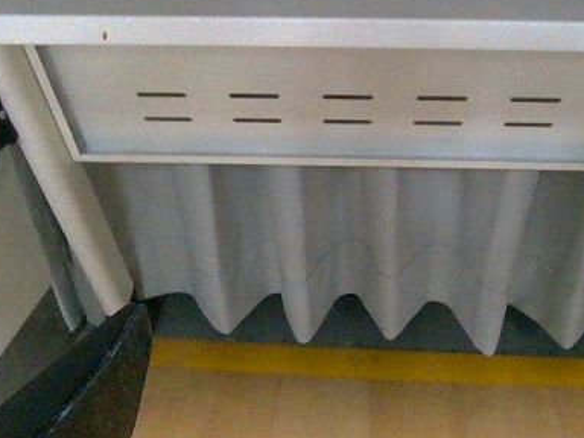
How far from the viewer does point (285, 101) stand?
0.569m

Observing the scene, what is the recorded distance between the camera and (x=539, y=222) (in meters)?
0.737

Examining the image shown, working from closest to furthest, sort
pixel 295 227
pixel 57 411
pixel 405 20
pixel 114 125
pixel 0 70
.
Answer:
pixel 57 411 → pixel 405 20 → pixel 0 70 → pixel 114 125 → pixel 295 227

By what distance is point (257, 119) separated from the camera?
58.5 centimetres

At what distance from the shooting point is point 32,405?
0.078 meters

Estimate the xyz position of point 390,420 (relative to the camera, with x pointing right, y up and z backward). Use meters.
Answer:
(0.123, -0.250, -0.764)

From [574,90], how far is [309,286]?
389 millimetres

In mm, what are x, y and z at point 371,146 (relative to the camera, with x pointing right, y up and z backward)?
(80, 72, -596)

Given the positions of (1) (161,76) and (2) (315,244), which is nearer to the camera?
(1) (161,76)

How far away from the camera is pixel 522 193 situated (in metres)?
0.641

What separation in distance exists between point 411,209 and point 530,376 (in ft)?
1.018

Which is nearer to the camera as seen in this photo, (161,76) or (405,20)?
(405,20)

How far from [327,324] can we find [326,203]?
8.46 inches

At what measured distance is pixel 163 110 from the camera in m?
0.587

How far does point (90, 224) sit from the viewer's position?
2.117ft

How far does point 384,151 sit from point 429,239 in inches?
7.26

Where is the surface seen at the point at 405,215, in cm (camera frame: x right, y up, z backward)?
(13.4, 0.5, -71.2)

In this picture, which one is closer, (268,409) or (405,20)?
(405,20)

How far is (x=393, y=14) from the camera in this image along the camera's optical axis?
389 mm

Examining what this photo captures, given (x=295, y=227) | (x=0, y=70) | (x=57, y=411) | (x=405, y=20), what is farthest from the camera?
(x=295, y=227)

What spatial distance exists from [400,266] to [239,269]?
205 millimetres

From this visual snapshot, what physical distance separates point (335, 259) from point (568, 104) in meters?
0.351

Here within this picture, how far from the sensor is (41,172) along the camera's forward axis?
589 mm
